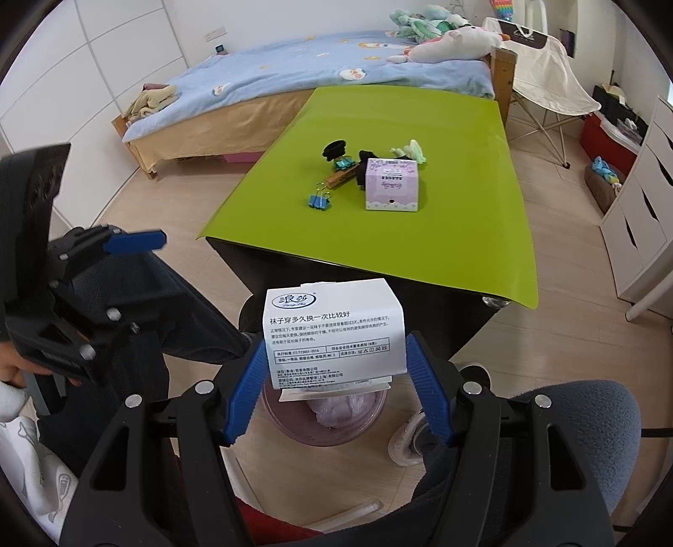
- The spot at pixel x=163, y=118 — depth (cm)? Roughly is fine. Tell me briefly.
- In camera coordinates, the spot at pixel x=163, y=118 has a depth of 86 cm.
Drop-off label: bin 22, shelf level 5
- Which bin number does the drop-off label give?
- Bin 22
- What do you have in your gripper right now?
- You are holding a white paper package with Chinese text printed on it.
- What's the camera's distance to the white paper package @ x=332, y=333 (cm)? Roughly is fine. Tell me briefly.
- The camera is separated from the white paper package @ x=332, y=333 by 11 cm.
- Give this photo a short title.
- Gripper in a bedroom with a green table
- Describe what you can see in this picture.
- A gripper with blue pads holds a white printed paper package above a small bin, in front of a green-topped table with small items on it and a bed with blue bedding behind.
